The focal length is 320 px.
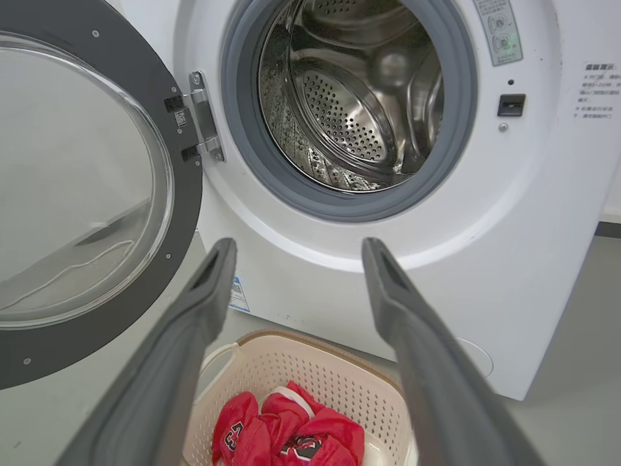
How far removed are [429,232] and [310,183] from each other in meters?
0.215

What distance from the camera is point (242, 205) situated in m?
0.579

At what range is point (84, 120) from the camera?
1.271 feet

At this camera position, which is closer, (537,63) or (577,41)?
(577,41)

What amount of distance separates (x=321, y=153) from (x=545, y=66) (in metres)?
0.569

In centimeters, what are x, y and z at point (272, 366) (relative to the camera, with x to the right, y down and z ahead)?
(-7.0, 24.2, 57.7)

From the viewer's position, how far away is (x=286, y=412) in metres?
0.507

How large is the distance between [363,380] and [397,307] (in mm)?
457

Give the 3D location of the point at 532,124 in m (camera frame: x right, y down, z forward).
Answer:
(0.225, -0.111, 0.330)

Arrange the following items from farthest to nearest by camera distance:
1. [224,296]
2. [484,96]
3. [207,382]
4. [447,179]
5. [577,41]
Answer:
[207,382]
[447,179]
[484,96]
[577,41]
[224,296]

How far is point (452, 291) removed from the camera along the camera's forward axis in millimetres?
465

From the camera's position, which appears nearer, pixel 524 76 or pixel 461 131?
pixel 524 76

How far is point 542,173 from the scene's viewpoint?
33.6 centimetres

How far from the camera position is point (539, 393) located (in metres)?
0.565

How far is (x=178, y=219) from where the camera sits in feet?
1.660

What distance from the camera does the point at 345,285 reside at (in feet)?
1.816

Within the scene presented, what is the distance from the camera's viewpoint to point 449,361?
2.78 inches

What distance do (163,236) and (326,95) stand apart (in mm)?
539

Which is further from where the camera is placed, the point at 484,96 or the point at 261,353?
the point at 261,353

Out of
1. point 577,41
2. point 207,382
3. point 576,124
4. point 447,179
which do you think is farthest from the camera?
point 207,382

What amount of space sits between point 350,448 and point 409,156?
2.000 ft

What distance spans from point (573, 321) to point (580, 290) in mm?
105

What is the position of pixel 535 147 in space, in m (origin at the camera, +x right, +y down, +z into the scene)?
(0.232, -0.088, 0.336)
